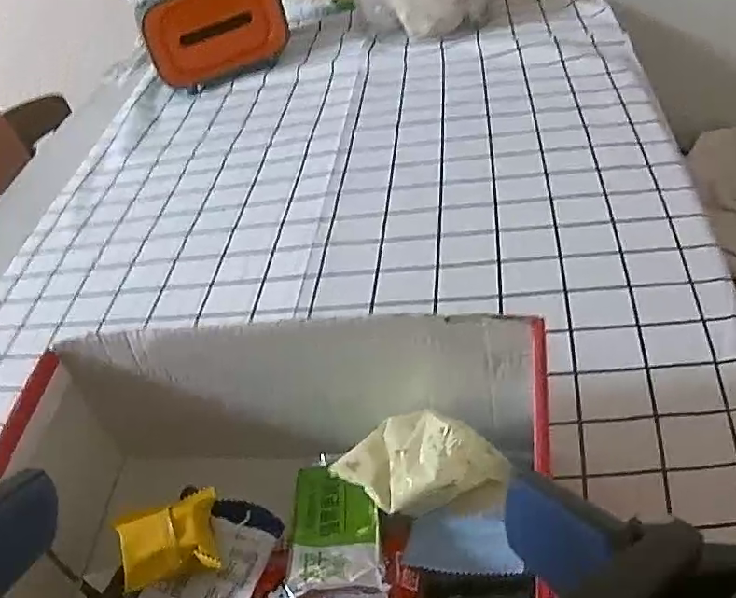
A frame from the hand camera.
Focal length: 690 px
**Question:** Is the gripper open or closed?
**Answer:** The gripper is open, with its two blue-tipped fingers spread widely apart.

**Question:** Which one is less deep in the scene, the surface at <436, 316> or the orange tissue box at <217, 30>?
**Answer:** The surface at <436, 316>

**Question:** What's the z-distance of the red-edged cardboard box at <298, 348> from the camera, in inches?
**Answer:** Approximately 14.1 inches

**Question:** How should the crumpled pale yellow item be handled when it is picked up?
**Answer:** It should be grasped gently, as it appears thin and could tear or be crushed.

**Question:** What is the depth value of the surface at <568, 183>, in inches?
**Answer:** Approximately 22.7 inches

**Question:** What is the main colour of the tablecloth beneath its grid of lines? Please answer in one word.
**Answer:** White

